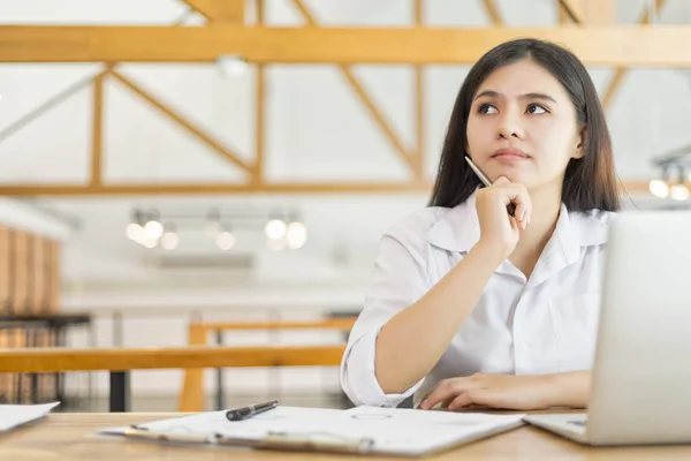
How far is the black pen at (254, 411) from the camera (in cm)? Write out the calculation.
Edges: (225, 417), (277, 405)
Real span parallel to the image plane ≈ 5.3 cm
Span in the image = sqrt((277 - 225)^2 + (417 - 405)^2) = 53 px
Focal length ≈ 1470 px
Distance = focal length * real span / span in the image = 1470 * 5.3 / 53 = 147.0 cm
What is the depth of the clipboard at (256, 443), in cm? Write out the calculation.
Edges: (123, 435), (373, 444)
Real span parallel to the image plane ≈ 23.3 cm
Span in the image = sqrt((373 - 123)^2 + (444 - 435)^2) = 250 px
Distance = focal length * real span / span in the image = 1470 * 23.3 / 250 = 137.0 cm
